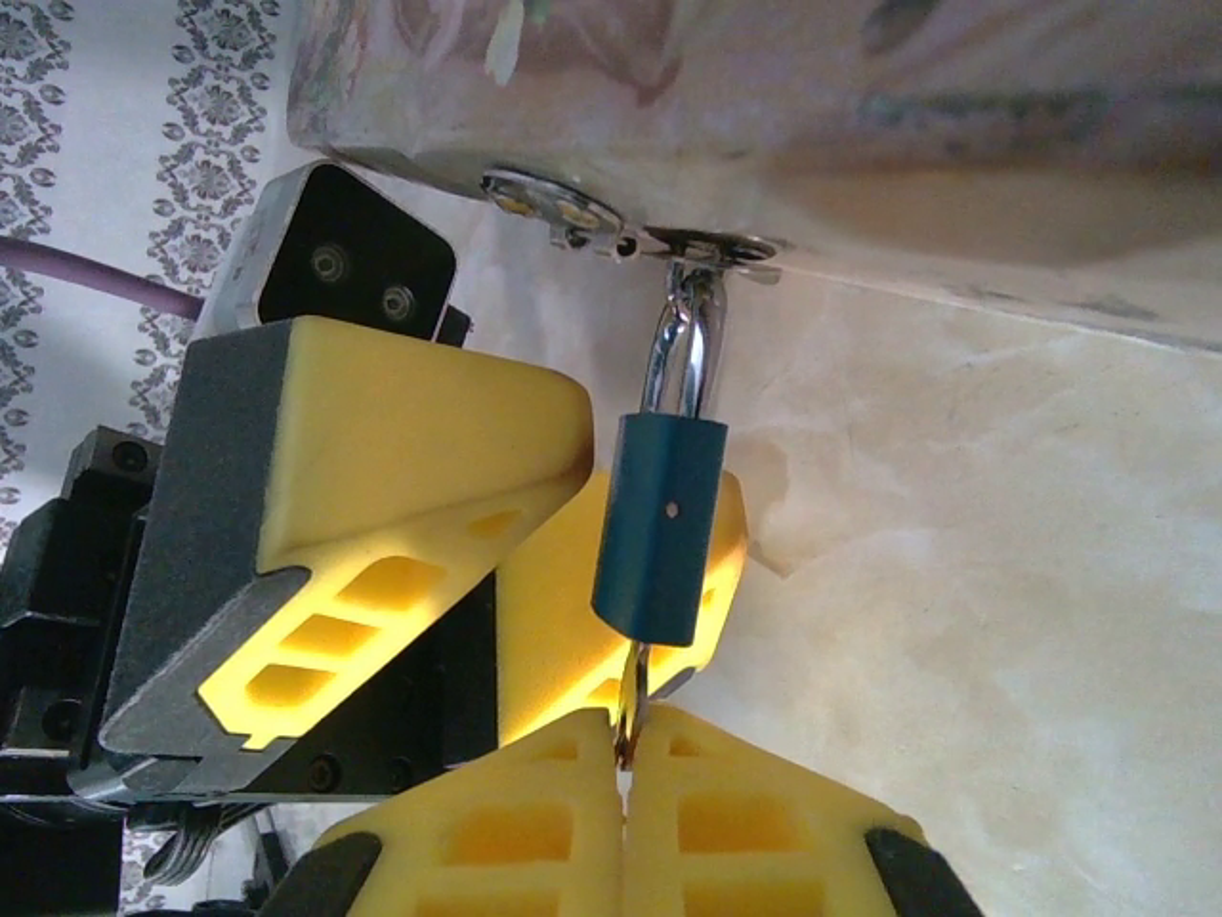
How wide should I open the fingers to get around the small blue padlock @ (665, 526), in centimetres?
1.3 cm
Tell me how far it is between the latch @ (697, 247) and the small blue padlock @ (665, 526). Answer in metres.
0.032 m
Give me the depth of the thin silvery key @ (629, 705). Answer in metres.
0.090 m
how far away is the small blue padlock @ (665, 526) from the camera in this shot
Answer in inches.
3.5 in
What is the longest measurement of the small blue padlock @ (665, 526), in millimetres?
45 mm
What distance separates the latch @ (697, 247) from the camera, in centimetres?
8.4 cm
